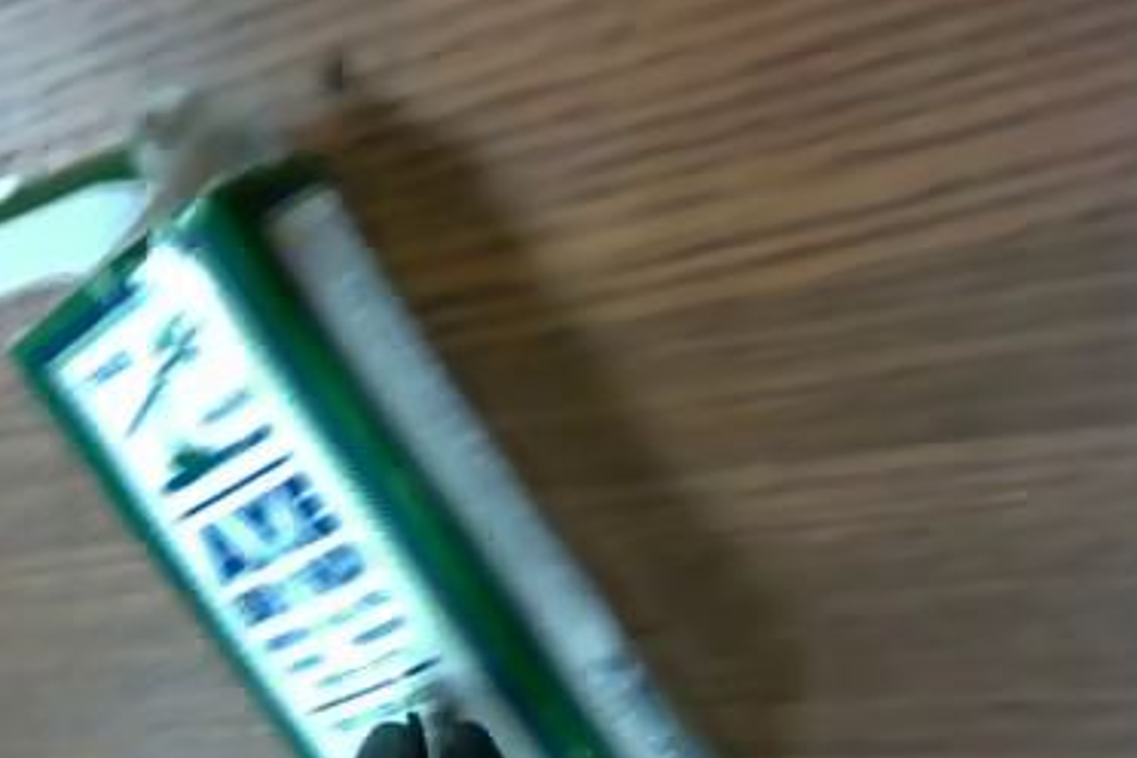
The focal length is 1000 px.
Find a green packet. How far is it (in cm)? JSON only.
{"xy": [233, 374], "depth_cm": 9.2}
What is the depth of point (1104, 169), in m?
0.094
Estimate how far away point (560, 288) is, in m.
0.111
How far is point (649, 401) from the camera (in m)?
0.113
